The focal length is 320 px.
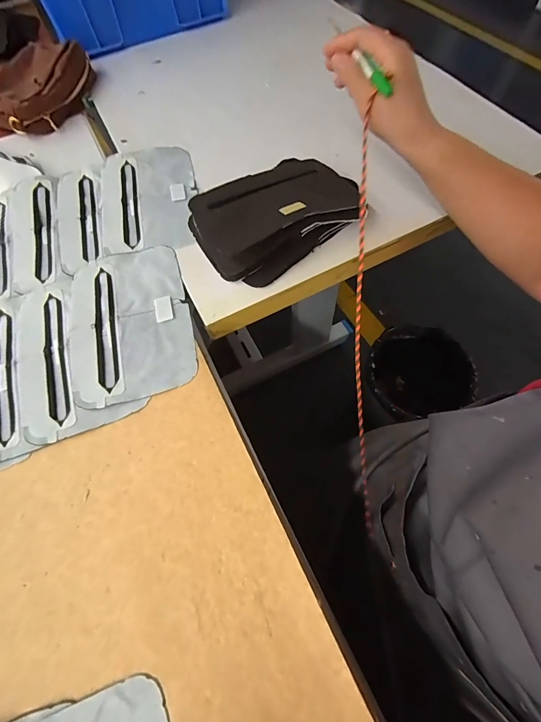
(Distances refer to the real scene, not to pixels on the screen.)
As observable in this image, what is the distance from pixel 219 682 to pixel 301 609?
0.074 metres

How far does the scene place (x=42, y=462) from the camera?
30.8 centimetres

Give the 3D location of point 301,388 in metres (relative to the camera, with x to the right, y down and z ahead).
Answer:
(0.105, 0.095, 1.105)

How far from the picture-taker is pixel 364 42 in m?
0.299

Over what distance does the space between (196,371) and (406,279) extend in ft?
2.650

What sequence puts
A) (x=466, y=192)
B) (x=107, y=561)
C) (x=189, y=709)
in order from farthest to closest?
(x=466, y=192) > (x=107, y=561) > (x=189, y=709)

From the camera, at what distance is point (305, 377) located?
1.110 meters

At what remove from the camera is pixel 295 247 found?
1.215 ft

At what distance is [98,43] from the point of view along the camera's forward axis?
605 mm

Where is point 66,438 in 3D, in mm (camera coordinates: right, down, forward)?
(-198, 75, 315)

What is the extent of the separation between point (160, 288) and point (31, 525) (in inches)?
10.36

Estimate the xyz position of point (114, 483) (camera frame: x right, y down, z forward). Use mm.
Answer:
(-144, 112, 297)

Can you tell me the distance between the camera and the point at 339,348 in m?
1.105

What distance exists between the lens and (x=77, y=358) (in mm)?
344

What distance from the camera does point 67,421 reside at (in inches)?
12.62

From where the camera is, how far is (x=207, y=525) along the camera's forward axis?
27.6 centimetres

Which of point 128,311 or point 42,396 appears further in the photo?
point 128,311

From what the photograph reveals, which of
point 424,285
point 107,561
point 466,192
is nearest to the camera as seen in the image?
point 107,561

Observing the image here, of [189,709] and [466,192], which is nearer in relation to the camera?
[189,709]

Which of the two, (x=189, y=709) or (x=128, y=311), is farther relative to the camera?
(x=128, y=311)

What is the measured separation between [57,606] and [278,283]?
35.9cm

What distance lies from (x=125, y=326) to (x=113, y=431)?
117 mm

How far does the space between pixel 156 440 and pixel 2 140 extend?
564 millimetres
